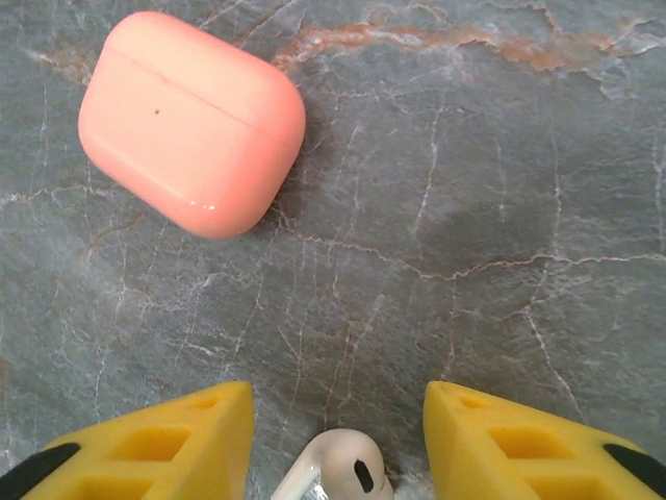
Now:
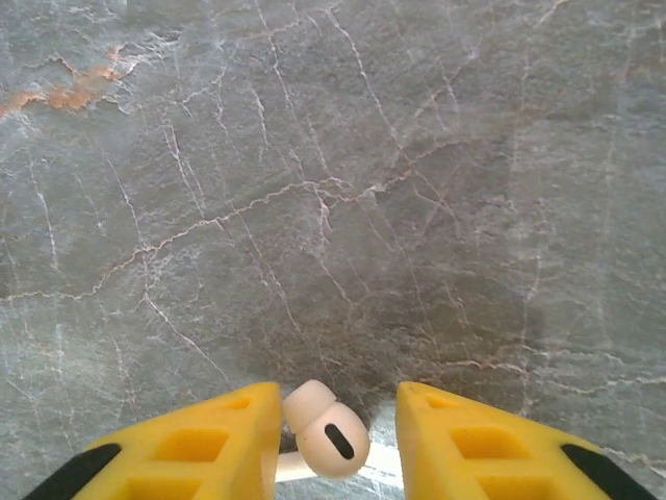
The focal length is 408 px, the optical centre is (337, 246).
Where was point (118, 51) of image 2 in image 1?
[634, 24]
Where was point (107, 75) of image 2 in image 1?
[603, 47]
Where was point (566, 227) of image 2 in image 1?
out of view
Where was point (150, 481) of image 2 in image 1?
on the gripper
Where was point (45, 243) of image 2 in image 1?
[412, 200]
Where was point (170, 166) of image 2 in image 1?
[642, 177]
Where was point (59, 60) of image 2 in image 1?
[541, 11]
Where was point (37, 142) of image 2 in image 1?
[462, 88]
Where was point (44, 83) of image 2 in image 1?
[505, 29]
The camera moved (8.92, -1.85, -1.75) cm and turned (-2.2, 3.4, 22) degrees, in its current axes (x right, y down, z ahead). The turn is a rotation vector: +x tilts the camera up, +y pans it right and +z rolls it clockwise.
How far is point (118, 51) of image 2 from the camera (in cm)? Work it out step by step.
In image 1: (634, 24)
Lens distortion: small
With the camera's turn undone = (634, 24) rotated by (2.2, -3.4, -22) degrees = (501, -79)
Shift in x = 501 - 118 = 383 px
Pixels from centre = 501 - 337 = 164 px
Depth = (focal length · move right - pixels from centre · move ahead) / shift = (408 · 8.92 - 164 · (-1.75)) / 383 = (3639.36 - (-287)) / 383 = 3926.36 / 383 = 10.3 cm
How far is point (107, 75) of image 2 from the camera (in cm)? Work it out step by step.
In image 1: (603, 47)
Lens distortion: small
With the camera's turn undone = (603, 47) rotated by (2.2, -3.4, -22) degrees = (481, -47)
Shift in x = 481 - 107 = 374 px
Pixels from centre = 481 - 337 = 144 px
Depth = (focal length · move right - pixels from centre · move ahead) / shift = (408 · 8.92 - 144 · (-1.75)) / 374 = (3639.36 - (-252)) / 374 = 3891.36 / 374 = 10.4 cm
